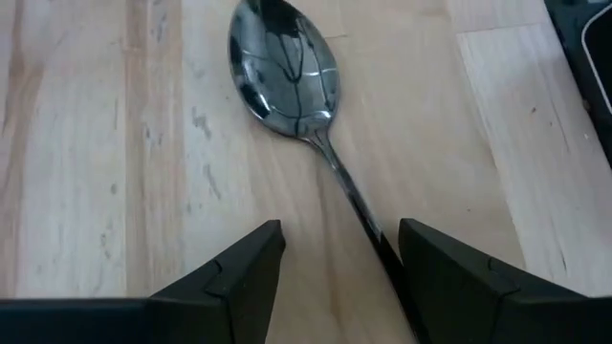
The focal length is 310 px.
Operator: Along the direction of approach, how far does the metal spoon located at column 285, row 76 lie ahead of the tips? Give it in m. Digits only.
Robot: 0.017
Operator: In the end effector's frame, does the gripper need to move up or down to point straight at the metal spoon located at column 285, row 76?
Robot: up
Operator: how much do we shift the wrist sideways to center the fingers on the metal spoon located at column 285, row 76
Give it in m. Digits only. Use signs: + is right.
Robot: -0.018
